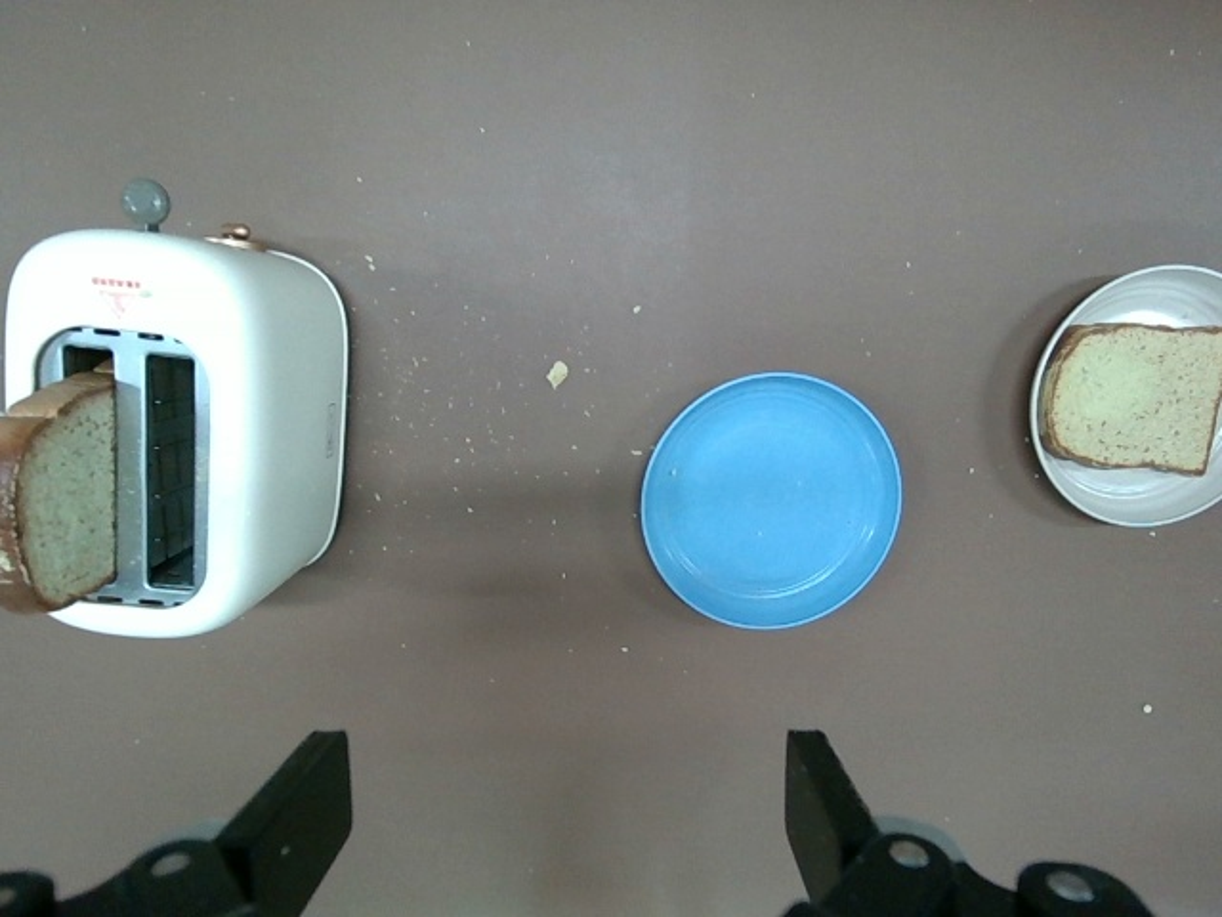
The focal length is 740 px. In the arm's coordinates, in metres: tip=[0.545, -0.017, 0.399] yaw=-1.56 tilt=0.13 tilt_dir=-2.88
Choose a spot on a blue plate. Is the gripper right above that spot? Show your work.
Blue plate: pixel (770, 495)
Where the gripper would land: (585, 435)
Gap right in the picture ≈ 0.141 m
Gap up in the picture ≈ -0.050 m
Picture right, in the arm's axes = (cos(yaw), sin(yaw)) = (cos(-1.56), sin(-1.56)) = (0.011, -1.000)
Picture up, in the arm's axes = (-sin(yaw), cos(yaw)) = (1.000, 0.011)
Move = gap right · picture right + gap up · picture up = 0.141 · (0.011, -1.000) + (-0.050) · (1.000, 0.011) = (-0.048, -0.142) m
Goal = tip + move = (0.545, -0.017) + (-0.048, -0.142) = (0.497, -0.159) m
Distance to move = √((-0.048)² + (-0.142)²) = 0.150 m
Lined up (within 0.02 m)? 0.150 ≥ 0.02, so no
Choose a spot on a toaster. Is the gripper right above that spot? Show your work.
Toaster: pixel (222, 329)
Where the gripper would land: (585, 435)
Gap right in the picture ≈ -0.186 m
Gap up in the picture ≈ 0.088 m
Picture right, in the arm's axes = (cos(yaw), sin(yaw)) = (cos(-1.56), sin(-1.56)) = (0.011, -1.000)
Picture up, in the arm's axes = (-sin(yaw), cos(yaw)) = (1.000, 0.011)
Move = gap right · picture right + gap up · picture up = -0.186 · (0.011, -1.000) + 0.088 · (1.000, 0.011) = (0.086, 0.187) m
Goal = tip + move = (0.545, -0.017) + (0.086, 0.187) = (0.631, 0.170) m
Distance to move = √(0.086² + 0.187²) = 0.206 m
Lined up (within 0.02 m)? 0.206 ≥ 0.02, so no
